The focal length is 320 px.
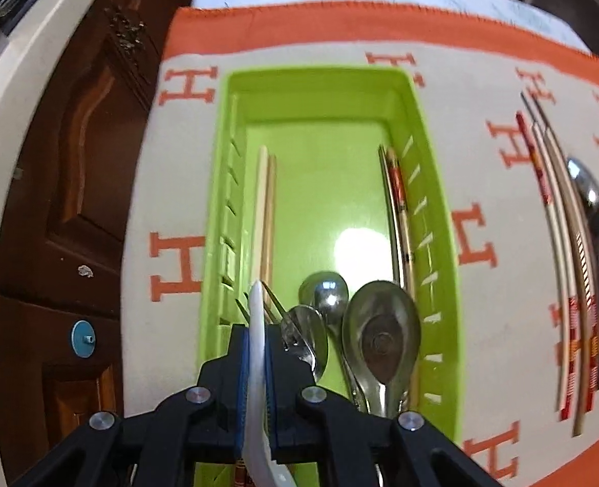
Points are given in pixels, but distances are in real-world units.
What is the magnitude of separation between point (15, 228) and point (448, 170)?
0.321m

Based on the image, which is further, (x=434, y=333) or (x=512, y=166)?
(x=512, y=166)

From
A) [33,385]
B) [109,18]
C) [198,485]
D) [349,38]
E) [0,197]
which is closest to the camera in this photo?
[198,485]

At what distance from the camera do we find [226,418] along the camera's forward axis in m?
0.070

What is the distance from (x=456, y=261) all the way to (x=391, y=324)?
4.4 centimetres

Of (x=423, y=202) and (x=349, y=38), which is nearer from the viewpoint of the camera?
(x=423, y=202)

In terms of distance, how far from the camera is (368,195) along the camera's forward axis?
0.629 feet

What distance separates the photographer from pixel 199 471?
0.350 ft

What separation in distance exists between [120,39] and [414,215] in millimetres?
448

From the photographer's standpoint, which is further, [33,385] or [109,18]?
[109,18]

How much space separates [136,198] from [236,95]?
0.315 ft

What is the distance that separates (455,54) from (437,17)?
73mm

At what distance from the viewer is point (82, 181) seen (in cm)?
26.6

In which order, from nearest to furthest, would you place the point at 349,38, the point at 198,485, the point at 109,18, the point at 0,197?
the point at 198,485 → the point at 0,197 → the point at 349,38 → the point at 109,18

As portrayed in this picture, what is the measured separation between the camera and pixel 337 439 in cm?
6.2

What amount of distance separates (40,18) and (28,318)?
0.285 metres

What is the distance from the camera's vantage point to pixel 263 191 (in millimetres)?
192

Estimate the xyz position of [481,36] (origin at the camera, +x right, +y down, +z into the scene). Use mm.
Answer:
(215, -230, 254)

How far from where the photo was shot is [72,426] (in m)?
0.190

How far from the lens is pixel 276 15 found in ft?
0.841

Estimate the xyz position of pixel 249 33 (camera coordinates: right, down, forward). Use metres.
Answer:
(-0.041, -0.199, 0.247)

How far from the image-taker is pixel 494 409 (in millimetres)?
150

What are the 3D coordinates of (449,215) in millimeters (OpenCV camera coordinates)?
(73, -13, 140)
